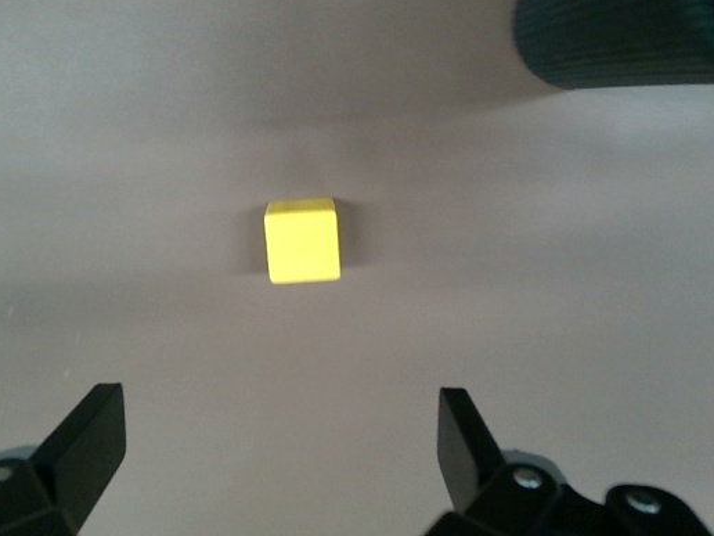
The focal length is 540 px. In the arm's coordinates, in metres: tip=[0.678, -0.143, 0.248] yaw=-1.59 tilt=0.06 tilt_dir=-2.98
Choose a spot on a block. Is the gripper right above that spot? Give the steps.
Block: pixel (302, 240)
Going straight down, the gripper lands at: (299, 239)
Gap right in the picture ~ 0.001 m
Gap up in the picture ~ 0.000 m
Picture right, in the arm's axes = (cos(yaw), sin(yaw)) = (cos(-1.59), sin(-1.59)) = (-0.019, -1.000)
Picture up, in the arm's axes = (-sin(yaw), cos(yaw)) = (1.000, -0.019)
Move = gap right * picture right + gap up * picture up = 0.001 * (-0.019, -1.000) + 0.000 * (1.000, -0.019) = (0.000, -0.001) m
New position = tip + move = (0.678, -0.143) + (0.000, -0.001) = (0.678, -0.144) m
Length of the move = sqrt(0.000**2 + (-0.001)**2) = 0.001 m
Lined up (within 0.02 m)? 0.001 < 0.02, so yes
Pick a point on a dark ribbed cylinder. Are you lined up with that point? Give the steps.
Dark ribbed cylinder: pixel (630, 10)
Going straight down, the gripper lands at: (299, 239)
Gap right in the picture ~ 0.160 m
Gap up in the picture ~ 0.134 m
Picture right, in the arm's axes = (cos(yaw), sin(yaw)) = (cos(-1.59), sin(-1.59)) = (-0.019, -1.000)
Picture up, in the arm's axes = (-sin(yaw), cos(yaw)) = (1.000, -0.019)
Move = gap right * picture right + gap up * picture up = 0.160 * (-0.019, -1.000) + 0.134 * (1.000, -0.019) = (0.131, -0.163) m
New position = tip + move = (0.678, -0.143) + (0.131, -0.163) = (0.809, -0.306) m
Length of the move = sqrt(0.131**2 + (-0.163)**2) = 0.209 m
Lined up (within 0.02 m)? 0.209 >= 0.02, so no
